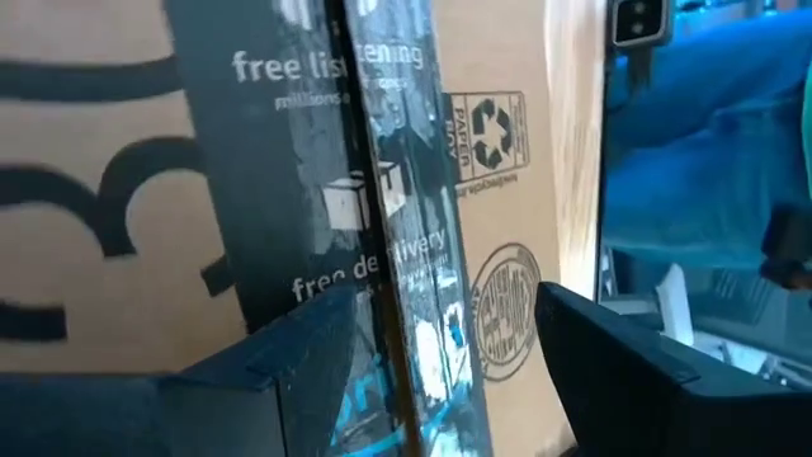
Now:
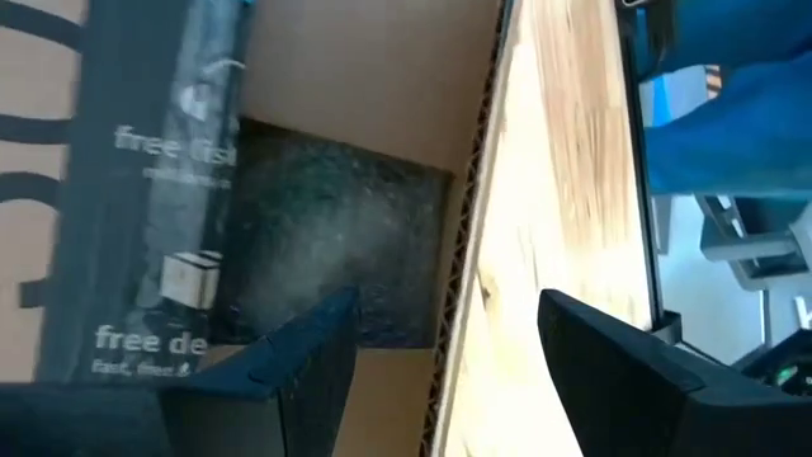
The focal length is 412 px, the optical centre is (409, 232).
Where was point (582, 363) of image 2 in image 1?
on the gripper
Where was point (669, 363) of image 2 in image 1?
on the gripper
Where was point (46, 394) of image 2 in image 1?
on the gripper
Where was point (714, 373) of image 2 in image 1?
on the gripper
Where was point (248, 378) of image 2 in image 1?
on the gripper
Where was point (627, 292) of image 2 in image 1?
hidden
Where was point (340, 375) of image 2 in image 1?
on the gripper
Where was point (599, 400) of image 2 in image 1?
on the gripper
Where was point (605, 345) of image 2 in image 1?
on the gripper
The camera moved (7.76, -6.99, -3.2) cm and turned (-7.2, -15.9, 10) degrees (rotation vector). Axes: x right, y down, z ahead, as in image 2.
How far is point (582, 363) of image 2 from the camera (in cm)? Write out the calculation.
In image 1: it moves with the camera, so can't triangulate
Depth by eye ≈ 8.2 cm
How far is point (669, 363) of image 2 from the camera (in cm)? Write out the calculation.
In image 1: it moves with the camera, so can't triangulate
Depth by eye ≈ 6.3 cm
